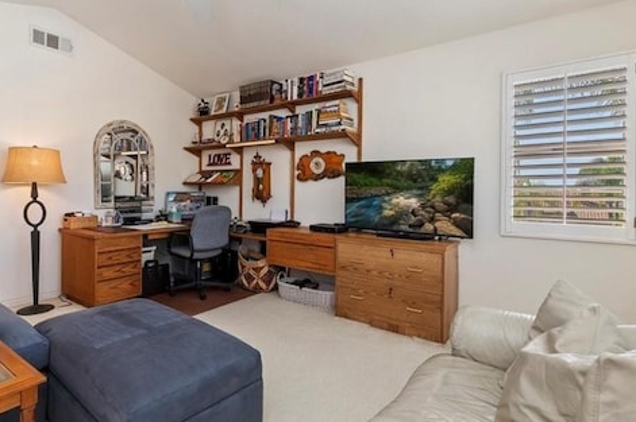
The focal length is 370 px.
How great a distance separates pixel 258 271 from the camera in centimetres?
410

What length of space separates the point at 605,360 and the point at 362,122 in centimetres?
308

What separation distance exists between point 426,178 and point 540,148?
0.81m

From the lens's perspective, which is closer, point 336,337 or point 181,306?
point 336,337

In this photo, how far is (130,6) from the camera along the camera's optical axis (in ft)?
10.3

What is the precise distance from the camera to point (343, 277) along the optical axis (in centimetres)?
336

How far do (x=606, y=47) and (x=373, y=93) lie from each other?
169 centimetres

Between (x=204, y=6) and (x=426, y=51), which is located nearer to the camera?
(x=204, y=6)

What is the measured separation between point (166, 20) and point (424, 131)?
261 centimetres

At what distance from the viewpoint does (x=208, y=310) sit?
3.45 metres

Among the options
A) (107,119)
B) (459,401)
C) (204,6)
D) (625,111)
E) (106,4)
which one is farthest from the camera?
(107,119)

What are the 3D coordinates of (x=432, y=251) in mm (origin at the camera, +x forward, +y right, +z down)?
(2944, 843, 295)

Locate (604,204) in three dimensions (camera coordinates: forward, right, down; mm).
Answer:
(2772, 1915, -58)

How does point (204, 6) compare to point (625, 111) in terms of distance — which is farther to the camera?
point (625, 111)

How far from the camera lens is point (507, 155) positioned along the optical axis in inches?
120

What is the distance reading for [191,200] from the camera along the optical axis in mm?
4706

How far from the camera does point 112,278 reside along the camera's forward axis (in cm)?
337

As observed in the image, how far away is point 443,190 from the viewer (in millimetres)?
3093

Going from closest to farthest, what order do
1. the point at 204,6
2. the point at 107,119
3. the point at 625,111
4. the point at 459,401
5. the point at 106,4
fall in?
the point at 459,401 < the point at 204,6 < the point at 625,111 < the point at 106,4 < the point at 107,119

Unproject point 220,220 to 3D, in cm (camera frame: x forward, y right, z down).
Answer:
(384, -104, 9)

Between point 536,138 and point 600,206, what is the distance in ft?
2.01

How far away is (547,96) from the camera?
290 cm

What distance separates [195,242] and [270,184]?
1.17 metres
